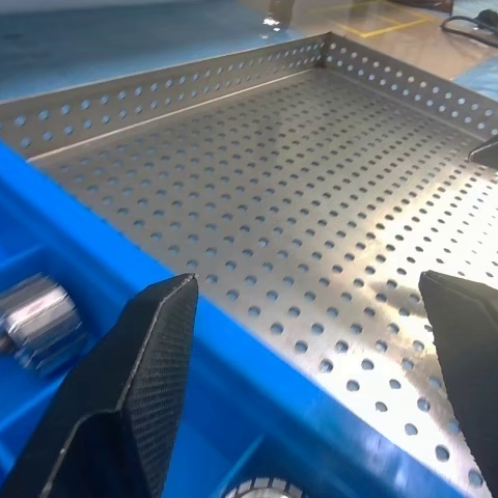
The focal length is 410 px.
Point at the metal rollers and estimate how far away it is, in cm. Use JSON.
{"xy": [33, 316], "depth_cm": 14.7}
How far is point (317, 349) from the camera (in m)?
0.199
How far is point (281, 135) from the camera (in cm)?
35.8
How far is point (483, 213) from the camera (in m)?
0.317
